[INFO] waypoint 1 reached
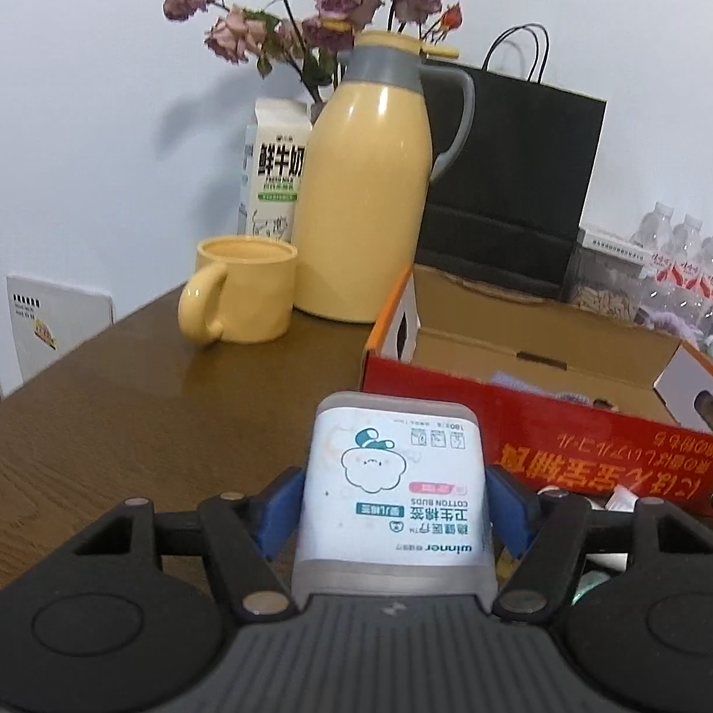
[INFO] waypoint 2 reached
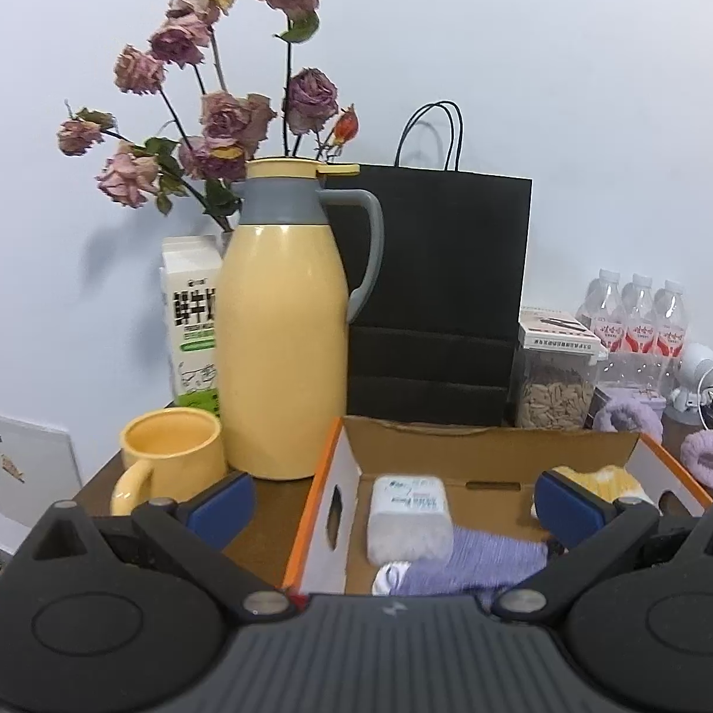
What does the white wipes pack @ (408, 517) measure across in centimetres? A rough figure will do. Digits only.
6
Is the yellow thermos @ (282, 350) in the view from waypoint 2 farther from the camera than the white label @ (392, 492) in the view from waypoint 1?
Yes.
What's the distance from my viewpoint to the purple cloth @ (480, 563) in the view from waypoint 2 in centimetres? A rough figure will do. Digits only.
32
